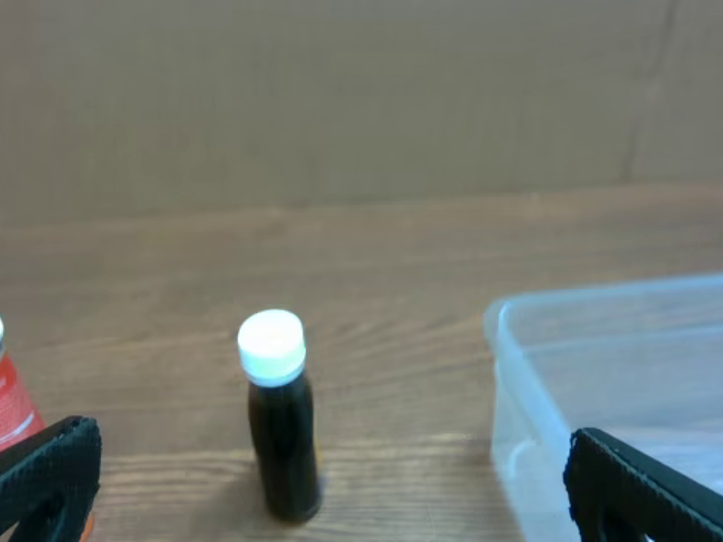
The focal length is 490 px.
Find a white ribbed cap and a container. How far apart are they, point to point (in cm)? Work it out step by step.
White ribbed cap: at (271, 341), depth ~ 21.5 cm
Container: at (666, 362), depth ~ 28.3 cm
Gap across the image ~ 22.3 cm
Depth gap = 28.3 - 21.5 = 6.8 cm
Distance = sqrt(gap across the image**2 + depth gap**2) = sqrt(22.3**2 + 6.8**2) = 23.3 cm
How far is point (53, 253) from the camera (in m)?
0.551
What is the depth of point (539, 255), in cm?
47.9
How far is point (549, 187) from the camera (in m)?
0.614
